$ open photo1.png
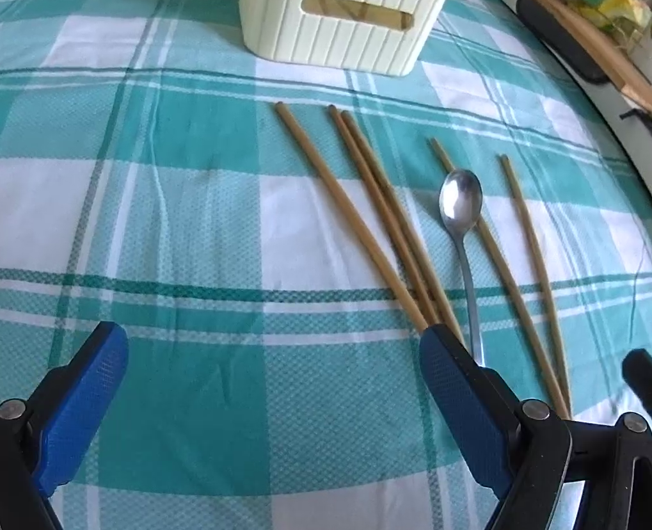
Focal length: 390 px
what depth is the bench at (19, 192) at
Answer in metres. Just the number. 0.172
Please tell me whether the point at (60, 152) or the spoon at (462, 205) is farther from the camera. spoon at (462, 205)
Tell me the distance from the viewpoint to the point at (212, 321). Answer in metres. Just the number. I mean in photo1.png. 0.180
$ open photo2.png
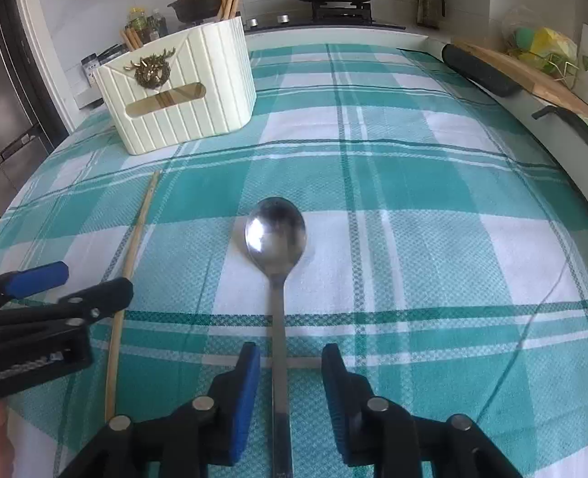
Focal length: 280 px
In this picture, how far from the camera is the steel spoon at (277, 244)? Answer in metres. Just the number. 0.162
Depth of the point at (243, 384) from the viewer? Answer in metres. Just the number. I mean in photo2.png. 0.084
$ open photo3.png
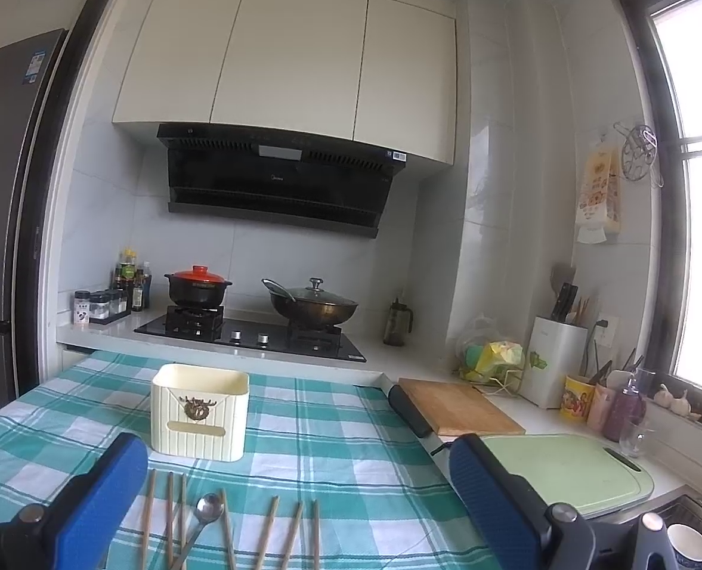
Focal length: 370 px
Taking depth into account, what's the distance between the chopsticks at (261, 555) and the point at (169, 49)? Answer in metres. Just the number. 1.538
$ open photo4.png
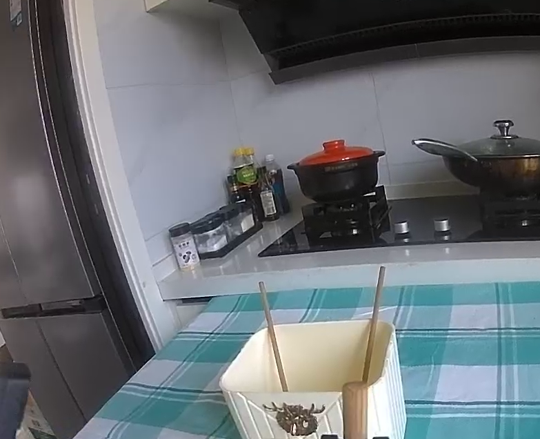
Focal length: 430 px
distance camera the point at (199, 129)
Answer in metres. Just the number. 1.279
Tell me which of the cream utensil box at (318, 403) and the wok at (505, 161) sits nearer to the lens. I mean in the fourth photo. cream utensil box
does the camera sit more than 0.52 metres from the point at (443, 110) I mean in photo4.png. Yes
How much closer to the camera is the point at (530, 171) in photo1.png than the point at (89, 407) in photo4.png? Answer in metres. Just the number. 0.994
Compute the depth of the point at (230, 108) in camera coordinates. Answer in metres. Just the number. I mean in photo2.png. 0.267
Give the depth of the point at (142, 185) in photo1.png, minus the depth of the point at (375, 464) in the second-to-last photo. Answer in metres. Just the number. -0.418
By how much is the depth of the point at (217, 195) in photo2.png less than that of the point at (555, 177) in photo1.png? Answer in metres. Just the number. 0.125
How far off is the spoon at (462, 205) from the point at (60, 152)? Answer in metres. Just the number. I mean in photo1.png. 0.261
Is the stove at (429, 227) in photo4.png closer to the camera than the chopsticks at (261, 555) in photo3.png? No
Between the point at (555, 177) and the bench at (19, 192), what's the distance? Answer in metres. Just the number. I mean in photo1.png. 0.438
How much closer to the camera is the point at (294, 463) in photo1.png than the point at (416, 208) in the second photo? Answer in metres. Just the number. 0.025
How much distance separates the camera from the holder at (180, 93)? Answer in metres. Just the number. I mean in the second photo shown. 0.243
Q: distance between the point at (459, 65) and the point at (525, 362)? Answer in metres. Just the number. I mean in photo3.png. 1.142
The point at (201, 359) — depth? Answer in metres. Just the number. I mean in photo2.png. 0.129
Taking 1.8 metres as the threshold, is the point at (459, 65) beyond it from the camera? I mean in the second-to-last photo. No
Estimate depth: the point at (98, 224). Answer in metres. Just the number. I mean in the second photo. 0.216
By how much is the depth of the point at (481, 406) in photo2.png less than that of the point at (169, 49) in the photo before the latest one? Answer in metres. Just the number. 0.966
